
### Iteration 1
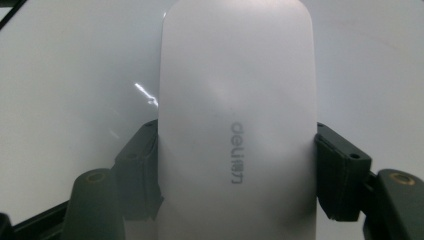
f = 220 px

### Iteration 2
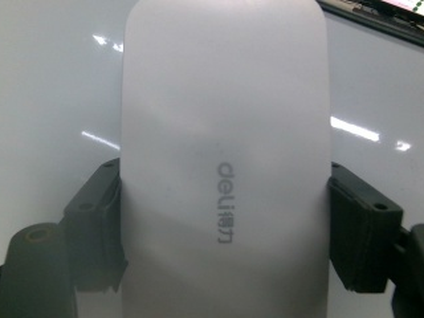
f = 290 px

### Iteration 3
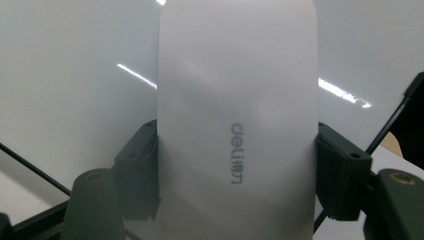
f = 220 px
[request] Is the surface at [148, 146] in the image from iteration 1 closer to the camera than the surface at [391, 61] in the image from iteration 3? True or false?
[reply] True.
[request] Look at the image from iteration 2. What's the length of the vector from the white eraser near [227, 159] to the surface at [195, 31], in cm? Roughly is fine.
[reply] 4
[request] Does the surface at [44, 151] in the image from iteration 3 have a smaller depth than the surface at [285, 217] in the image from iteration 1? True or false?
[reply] False.
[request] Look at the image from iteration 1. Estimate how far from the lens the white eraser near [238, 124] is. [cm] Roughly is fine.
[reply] 8
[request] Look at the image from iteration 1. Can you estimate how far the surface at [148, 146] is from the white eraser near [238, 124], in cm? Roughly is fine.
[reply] 3
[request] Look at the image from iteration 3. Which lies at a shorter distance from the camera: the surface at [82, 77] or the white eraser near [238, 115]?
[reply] white eraser near [238, 115]
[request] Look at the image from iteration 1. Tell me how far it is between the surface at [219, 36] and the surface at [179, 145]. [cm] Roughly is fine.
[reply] 4
